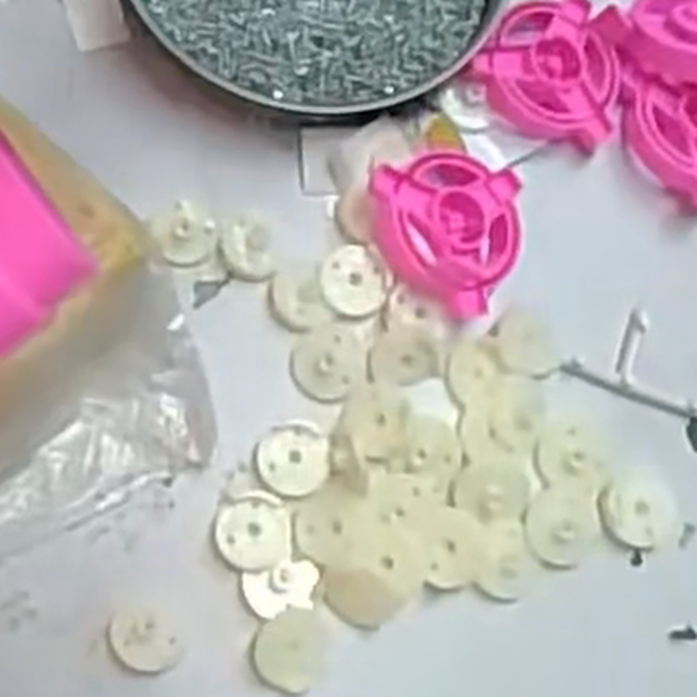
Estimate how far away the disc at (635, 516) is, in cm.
39.0
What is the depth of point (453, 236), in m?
0.392
